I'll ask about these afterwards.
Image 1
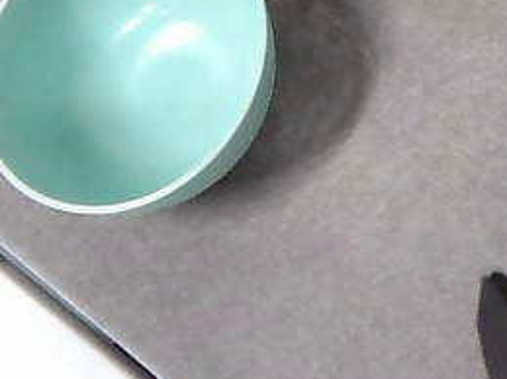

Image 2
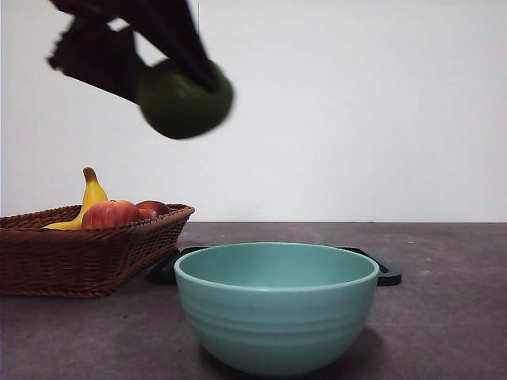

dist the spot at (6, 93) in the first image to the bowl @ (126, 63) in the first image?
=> 56 millimeters
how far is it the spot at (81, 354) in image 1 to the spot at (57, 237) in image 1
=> 50 millimeters
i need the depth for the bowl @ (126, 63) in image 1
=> 376 millimeters
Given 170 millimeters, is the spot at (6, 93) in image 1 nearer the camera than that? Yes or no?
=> No
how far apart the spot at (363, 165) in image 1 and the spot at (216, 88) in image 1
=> 69 millimeters
